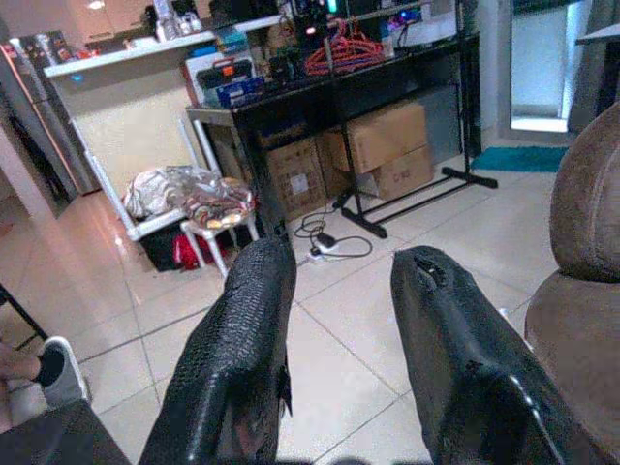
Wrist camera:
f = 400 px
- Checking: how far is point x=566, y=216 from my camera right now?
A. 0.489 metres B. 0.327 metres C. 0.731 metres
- C.
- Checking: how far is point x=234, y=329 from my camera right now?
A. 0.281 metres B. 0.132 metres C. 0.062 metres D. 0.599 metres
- C.
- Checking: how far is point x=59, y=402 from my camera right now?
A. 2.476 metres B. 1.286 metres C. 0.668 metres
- B.
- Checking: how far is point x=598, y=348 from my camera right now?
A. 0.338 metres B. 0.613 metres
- B.
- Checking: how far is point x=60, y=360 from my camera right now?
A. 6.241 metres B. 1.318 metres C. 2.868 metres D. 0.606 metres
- B.
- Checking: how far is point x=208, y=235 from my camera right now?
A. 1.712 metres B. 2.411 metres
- A.
